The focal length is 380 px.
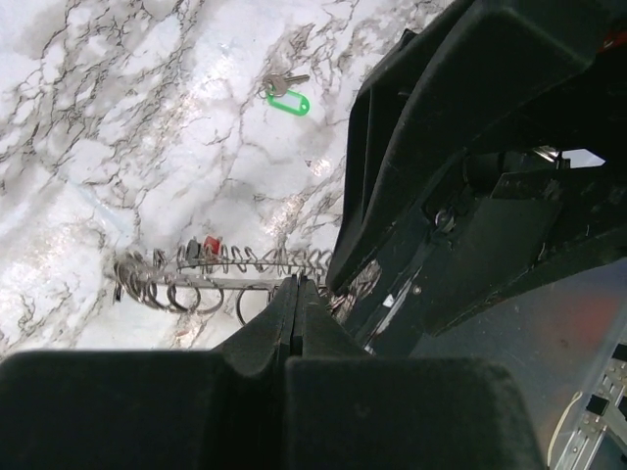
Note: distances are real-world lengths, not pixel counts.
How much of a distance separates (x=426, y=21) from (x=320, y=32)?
0.516ft

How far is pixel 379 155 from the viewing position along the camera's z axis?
0.119m

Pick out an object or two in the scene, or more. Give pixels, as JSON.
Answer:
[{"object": "keyring", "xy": [288, 101]}]

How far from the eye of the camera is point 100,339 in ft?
1.131

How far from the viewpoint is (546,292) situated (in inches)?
23.61

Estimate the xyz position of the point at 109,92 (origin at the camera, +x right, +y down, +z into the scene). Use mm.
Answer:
(-186, -132, 341)

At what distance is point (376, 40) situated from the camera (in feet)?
1.499

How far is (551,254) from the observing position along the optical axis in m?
0.125

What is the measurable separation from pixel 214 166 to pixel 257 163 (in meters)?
0.045

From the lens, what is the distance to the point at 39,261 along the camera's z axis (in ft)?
1.060

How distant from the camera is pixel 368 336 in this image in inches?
18.32

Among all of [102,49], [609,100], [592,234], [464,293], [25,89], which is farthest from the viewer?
[102,49]

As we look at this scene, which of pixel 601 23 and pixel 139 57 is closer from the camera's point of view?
pixel 601 23

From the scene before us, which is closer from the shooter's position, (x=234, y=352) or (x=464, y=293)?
(x=234, y=352)

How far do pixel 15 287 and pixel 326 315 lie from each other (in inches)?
13.07

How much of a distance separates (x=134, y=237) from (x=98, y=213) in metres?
0.036

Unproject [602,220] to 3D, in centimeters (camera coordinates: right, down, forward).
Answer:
(8.5, -0.6, 11.3)

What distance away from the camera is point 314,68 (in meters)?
0.424
